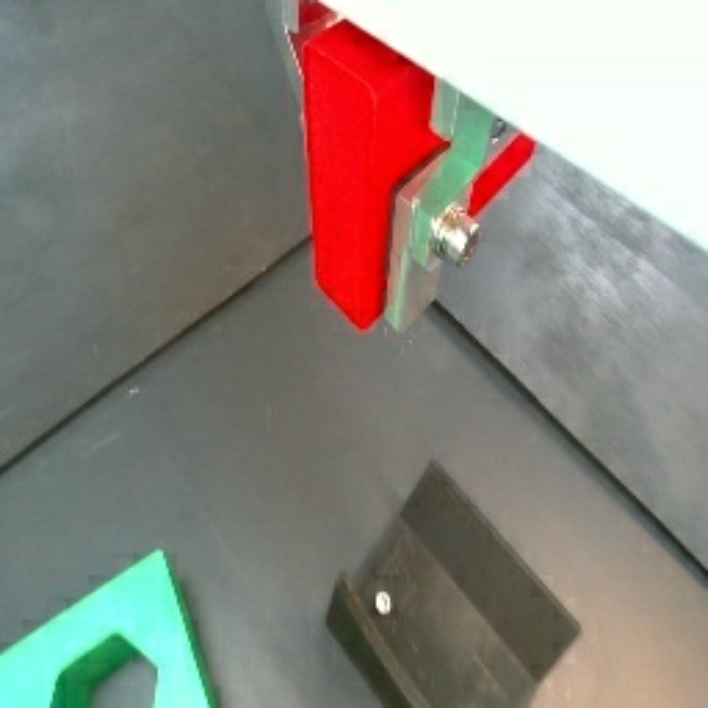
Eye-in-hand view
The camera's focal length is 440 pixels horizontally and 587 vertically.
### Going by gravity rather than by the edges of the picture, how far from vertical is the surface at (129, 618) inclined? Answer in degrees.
89

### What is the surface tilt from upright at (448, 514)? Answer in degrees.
40

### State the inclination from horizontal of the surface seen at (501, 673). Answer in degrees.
0

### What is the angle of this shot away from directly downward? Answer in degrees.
38

